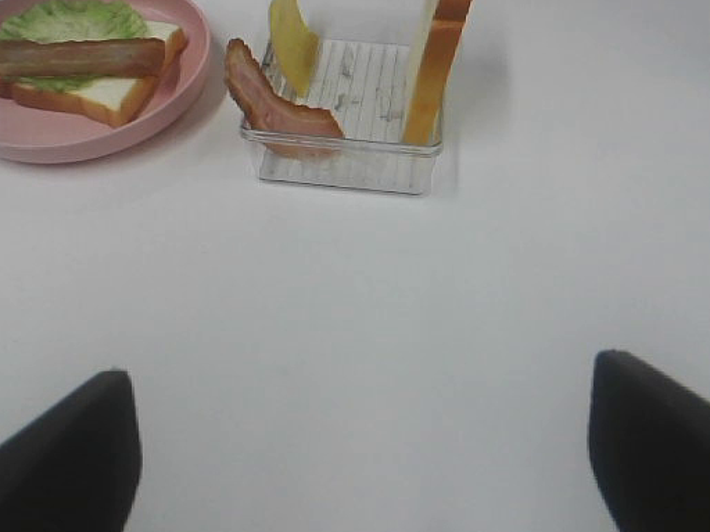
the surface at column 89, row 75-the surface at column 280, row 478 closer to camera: The surface at column 280, row 478.
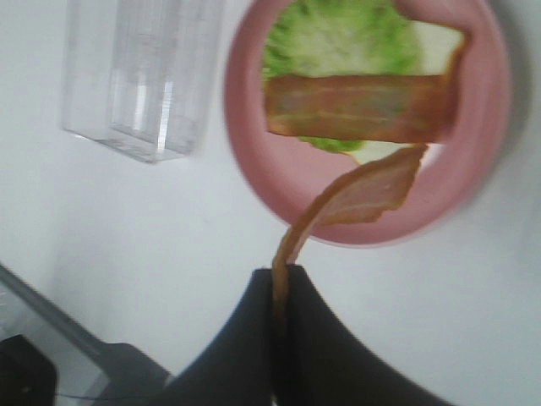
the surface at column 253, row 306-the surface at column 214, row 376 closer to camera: The surface at column 214, row 376.
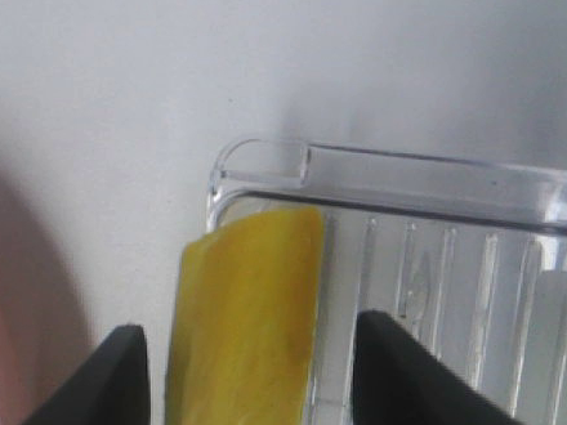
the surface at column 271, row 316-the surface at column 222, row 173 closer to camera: The surface at column 271, row 316.
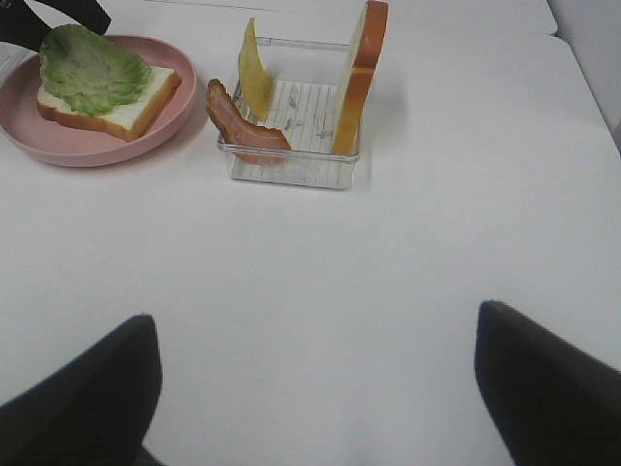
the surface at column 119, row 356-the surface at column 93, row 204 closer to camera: The surface at column 119, row 356.
